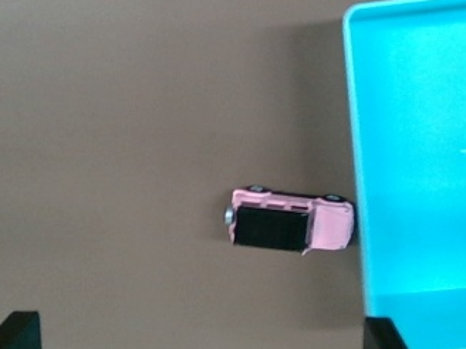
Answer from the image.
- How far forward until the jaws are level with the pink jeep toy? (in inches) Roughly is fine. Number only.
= 14
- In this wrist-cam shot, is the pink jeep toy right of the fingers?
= Yes.
